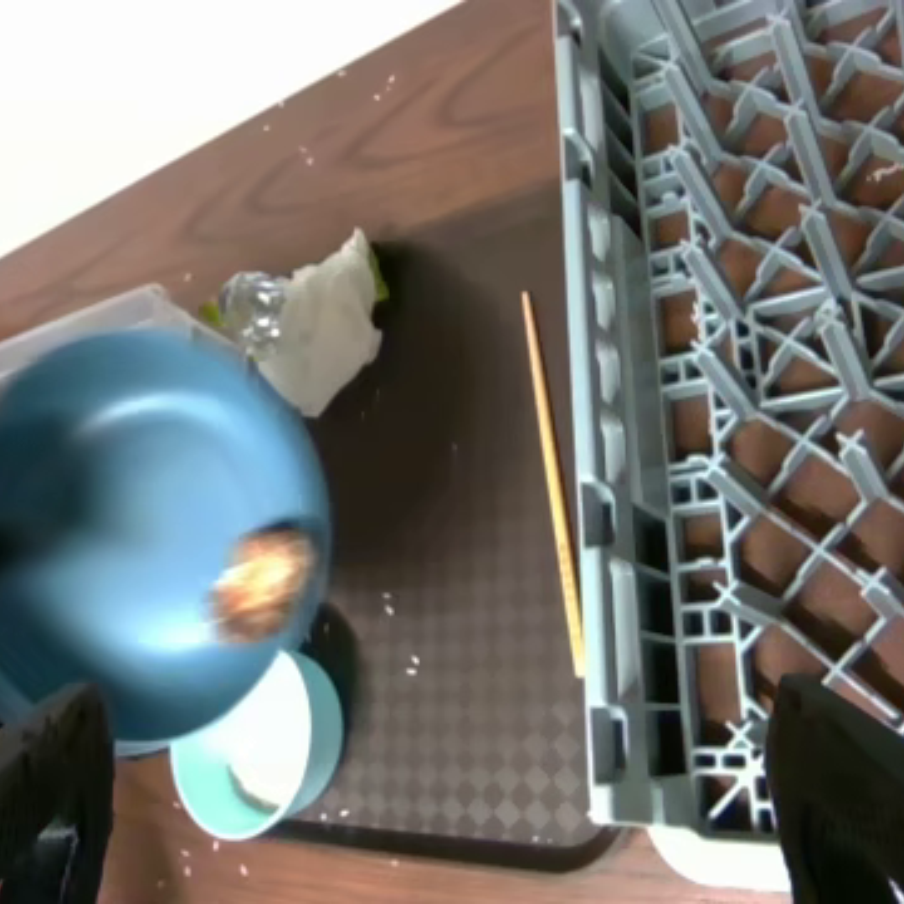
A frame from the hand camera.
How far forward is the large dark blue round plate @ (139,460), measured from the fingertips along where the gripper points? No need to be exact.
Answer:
~31 centimeters.
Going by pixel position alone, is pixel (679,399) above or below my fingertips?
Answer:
Above.
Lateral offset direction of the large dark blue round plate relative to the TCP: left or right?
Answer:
Left.
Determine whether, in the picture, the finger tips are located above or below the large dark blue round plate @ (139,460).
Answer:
Below.
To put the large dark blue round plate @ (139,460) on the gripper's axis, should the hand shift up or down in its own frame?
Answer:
Down.
